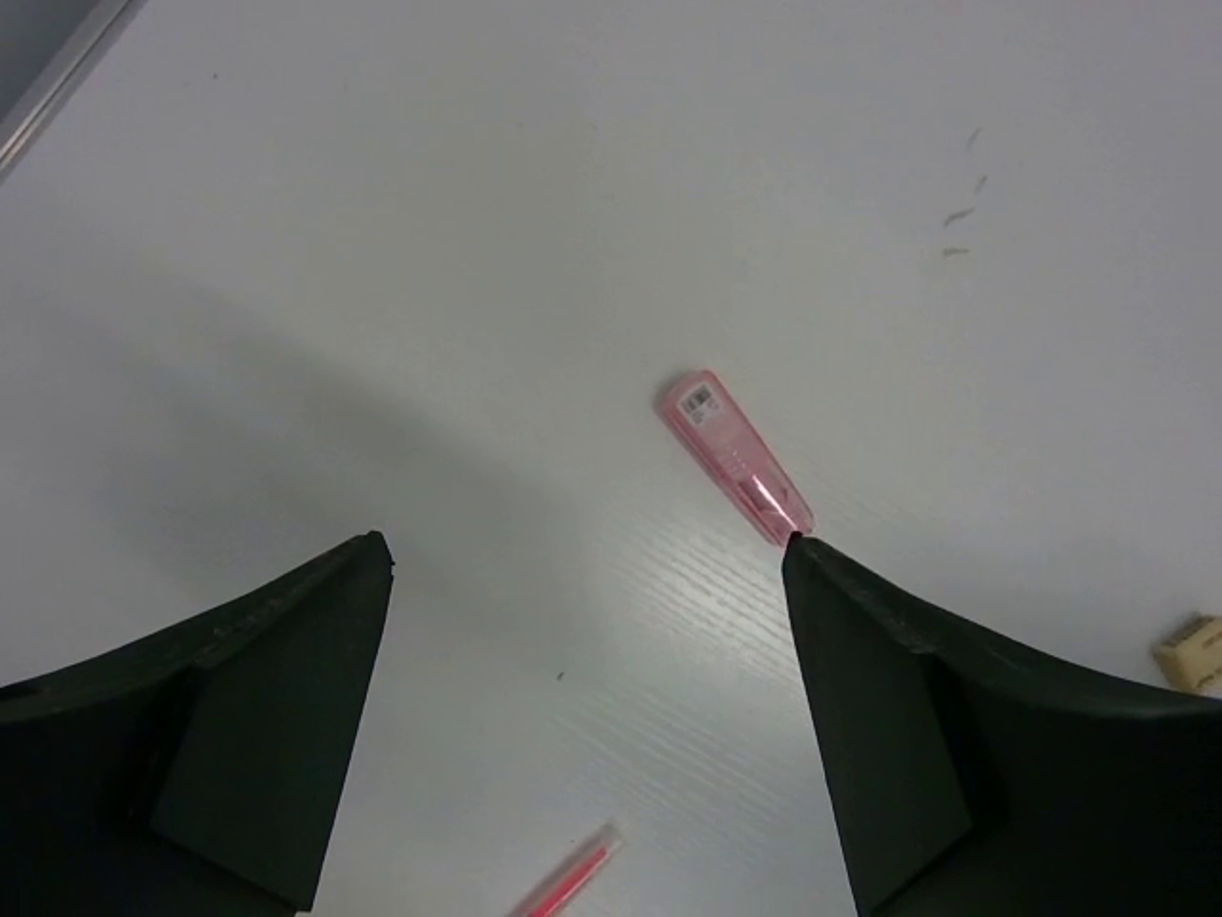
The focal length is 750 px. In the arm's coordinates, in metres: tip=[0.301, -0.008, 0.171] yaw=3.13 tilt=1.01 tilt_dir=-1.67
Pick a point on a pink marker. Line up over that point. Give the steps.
Pink marker: pixel (736, 455)
Where the gripper would land: (544, 557)
Gap right in the image ≈ 0.079 m
Gap up in the image ≈ 0.042 m
Image right, in the arm's axes = (cos(yaw), sin(yaw)) = (cos(3.13), sin(3.13)) = (-1.000, 0.012)
Image up, in the arm's axes = (-sin(yaw), cos(yaw)) = (-0.012, -1.000)
Move = gap right × image right + gap up × image up = 0.079 × (-1.000, 0.012) + 0.042 × (-0.012, -1.000) = (-0.080, -0.041) m
Goal = tip + move = (0.301, -0.008) + (-0.080, -0.041) = (0.221, -0.049) m
Distance to move = √((-0.080)² + (-0.041)²) = 0.090 m
Lined up to begin with (within 0.02 m)? 0.090 ≥ 0.02, so no
